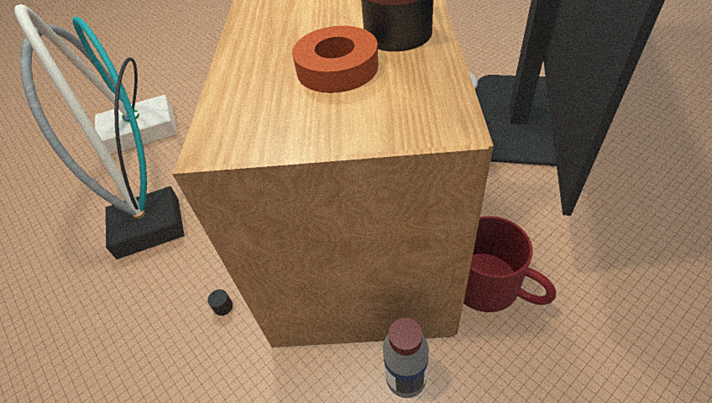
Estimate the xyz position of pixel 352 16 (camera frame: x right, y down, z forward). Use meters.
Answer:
(-0.004, -0.175, 0.422)

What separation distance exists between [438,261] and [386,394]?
178 mm

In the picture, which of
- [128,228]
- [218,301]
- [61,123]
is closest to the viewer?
[218,301]

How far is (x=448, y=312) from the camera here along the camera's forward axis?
1.510ft

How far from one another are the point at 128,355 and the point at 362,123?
1.370 feet

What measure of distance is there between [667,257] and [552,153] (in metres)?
0.205

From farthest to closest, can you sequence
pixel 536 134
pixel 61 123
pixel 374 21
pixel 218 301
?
1. pixel 61 123
2. pixel 536 134
3. pixel 218 301
4. pixel 374 21

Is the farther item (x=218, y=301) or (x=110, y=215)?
(x=110, y=215)

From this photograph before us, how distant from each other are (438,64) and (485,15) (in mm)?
710

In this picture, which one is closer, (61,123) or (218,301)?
(218,301)

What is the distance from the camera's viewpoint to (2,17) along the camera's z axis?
3.896ft

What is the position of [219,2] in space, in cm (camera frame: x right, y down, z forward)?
(-34.4, -50.1, 112.6)

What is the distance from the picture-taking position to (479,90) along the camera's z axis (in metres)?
0.781

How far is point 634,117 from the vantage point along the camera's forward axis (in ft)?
2.349

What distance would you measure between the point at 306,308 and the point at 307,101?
0.213m

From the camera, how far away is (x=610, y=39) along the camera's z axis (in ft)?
1.178

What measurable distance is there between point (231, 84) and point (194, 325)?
0.320 meters

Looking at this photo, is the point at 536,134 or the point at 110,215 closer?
the point at 110,215

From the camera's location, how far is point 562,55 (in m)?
0.518

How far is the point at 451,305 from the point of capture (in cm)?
44.8

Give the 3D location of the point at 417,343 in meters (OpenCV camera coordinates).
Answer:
(0.054, 0.125, 0.391)

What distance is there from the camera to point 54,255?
63.6 cm

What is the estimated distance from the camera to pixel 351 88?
34.4 centimetres
